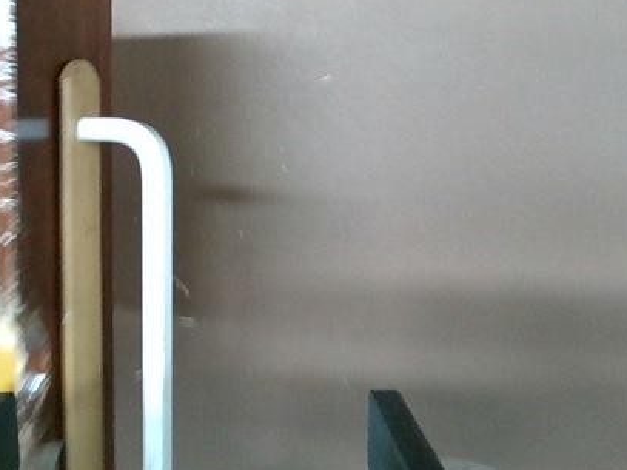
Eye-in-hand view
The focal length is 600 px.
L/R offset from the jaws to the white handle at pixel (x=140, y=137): 1.9 centimeters to the left.
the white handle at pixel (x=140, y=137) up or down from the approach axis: Up.
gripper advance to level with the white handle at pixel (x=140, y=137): 3.1 centimeters.
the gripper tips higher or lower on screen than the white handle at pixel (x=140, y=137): Lower.
